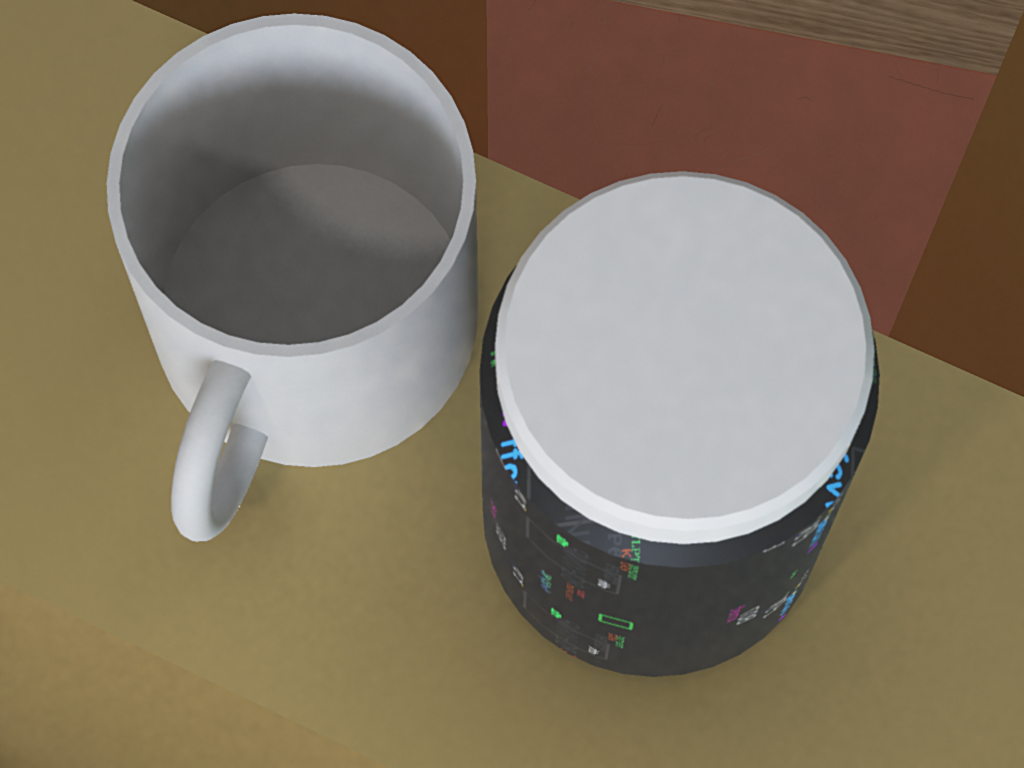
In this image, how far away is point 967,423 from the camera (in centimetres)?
74.6

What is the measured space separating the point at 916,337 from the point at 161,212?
615 millimetres

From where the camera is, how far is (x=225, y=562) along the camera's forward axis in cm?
73.3

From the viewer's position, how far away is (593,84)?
1457mm

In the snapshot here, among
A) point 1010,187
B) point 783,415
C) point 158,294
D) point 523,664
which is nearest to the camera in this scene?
point 783,415

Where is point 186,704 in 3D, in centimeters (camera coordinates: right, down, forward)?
(-9.2, 9.1, 78.5)

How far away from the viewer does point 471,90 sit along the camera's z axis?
4.310ft

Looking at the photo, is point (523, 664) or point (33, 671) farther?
point (33, 671)

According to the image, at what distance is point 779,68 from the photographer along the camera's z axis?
146.0 centimetres

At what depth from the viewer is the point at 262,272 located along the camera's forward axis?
0.75 meters

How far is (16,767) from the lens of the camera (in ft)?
4.03

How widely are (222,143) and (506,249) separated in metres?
0.09

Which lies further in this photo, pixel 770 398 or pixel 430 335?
pixel 430 335

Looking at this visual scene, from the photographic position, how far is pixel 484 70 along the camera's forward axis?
1.30 meters

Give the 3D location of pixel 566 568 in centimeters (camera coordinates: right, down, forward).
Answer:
(1.3, 4.3, 63.9)

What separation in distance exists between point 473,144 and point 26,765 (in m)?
0.39

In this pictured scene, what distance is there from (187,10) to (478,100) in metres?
0.28
